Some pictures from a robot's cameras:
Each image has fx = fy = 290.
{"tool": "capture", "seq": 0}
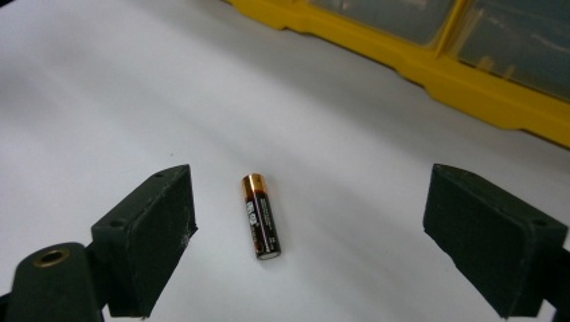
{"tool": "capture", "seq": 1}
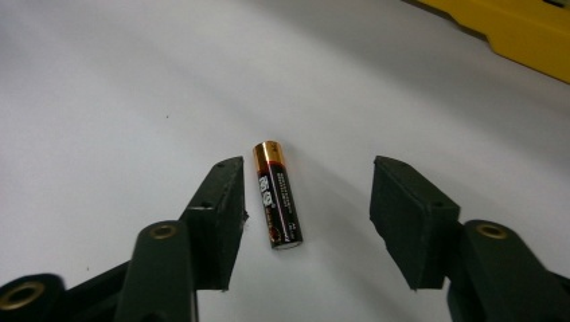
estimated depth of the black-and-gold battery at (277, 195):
0.127 m
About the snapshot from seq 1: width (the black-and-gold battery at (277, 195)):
0.012 m
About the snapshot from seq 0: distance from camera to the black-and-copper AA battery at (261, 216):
0.163 m
